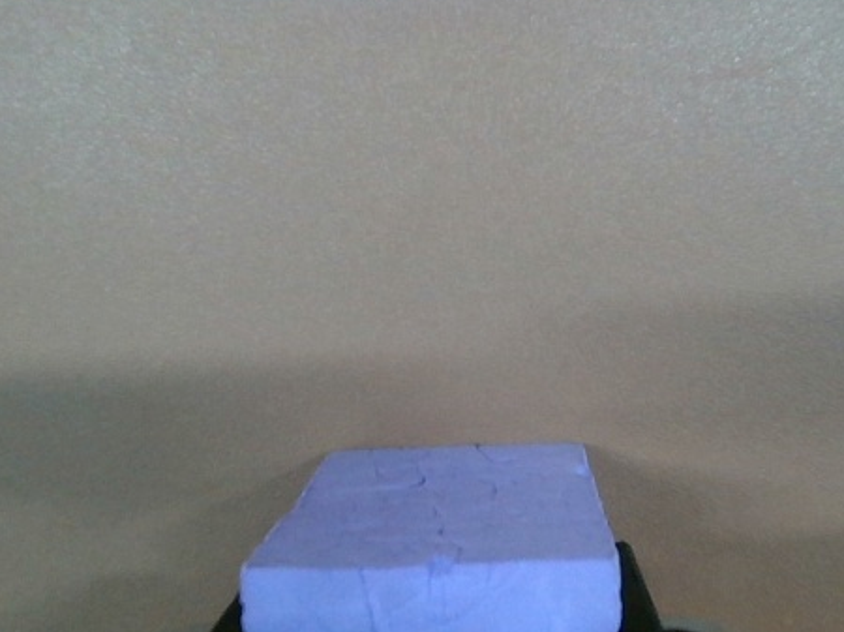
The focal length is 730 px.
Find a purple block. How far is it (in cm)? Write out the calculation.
Pixel: (430, 601)
Edge pixels: (242, 602), (617, 596)
Span in the image = sqrt((617 - 242)**2 + (602 - 596)**2) = 375 px
True span ~ 5.9 cm
Depth = focal length * true span / span in the image = 730 * 5.9 / 375 = 11.5 cm
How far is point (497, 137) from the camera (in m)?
0.161
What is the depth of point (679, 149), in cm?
16.1
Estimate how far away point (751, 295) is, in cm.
16.5
